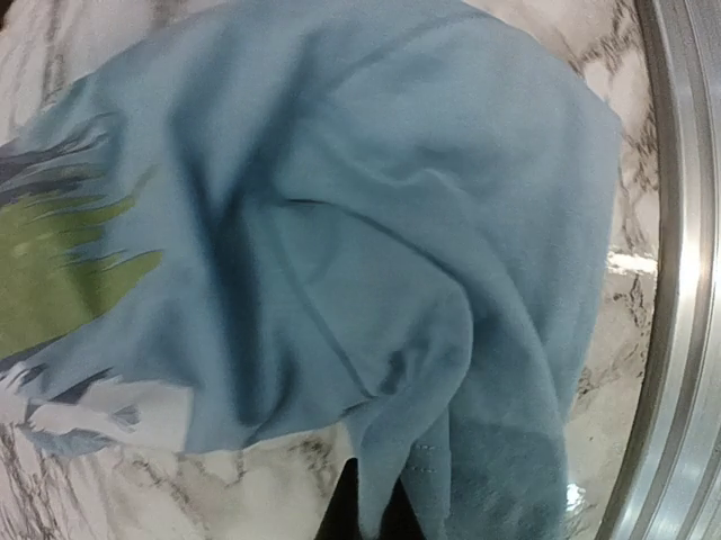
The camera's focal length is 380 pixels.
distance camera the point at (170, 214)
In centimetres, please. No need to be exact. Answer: 12
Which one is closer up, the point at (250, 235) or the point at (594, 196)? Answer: point at (594, 196)
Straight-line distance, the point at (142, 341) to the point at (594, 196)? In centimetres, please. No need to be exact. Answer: 16
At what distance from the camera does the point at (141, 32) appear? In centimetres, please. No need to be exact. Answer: 13
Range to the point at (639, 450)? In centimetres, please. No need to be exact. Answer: 10
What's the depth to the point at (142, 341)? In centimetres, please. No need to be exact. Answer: 13
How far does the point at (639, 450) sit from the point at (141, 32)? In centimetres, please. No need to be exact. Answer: 27
